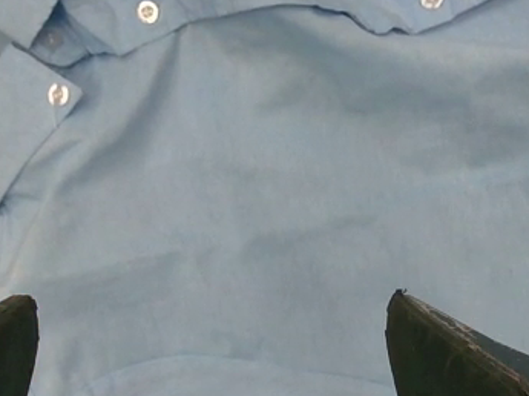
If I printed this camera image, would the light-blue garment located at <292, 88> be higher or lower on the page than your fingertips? Higher.
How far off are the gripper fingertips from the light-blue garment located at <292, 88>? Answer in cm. About 18.9 cm.
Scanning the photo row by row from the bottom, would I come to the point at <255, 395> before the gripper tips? Yes.
